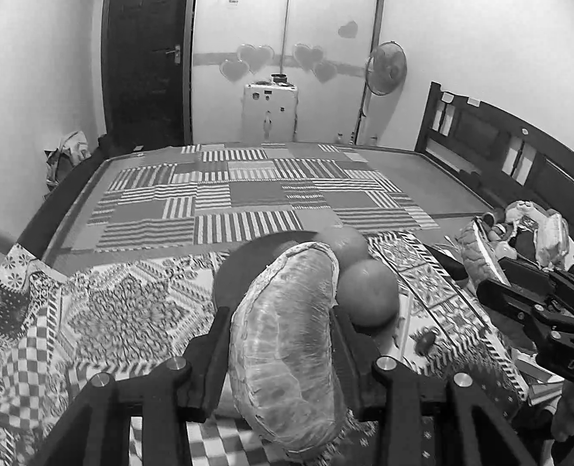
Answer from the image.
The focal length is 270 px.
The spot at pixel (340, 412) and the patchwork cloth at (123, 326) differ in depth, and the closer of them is the spot at pixel (340, 412).
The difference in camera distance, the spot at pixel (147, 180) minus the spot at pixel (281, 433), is 810 mm.
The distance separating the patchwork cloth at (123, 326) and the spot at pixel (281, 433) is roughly 227 mm.
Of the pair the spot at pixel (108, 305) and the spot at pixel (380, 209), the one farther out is the spot at pixel (380, 209).
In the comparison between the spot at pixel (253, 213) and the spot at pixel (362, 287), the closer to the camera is the spot at pixel (362, 287).
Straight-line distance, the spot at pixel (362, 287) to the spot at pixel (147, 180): 926 mm.
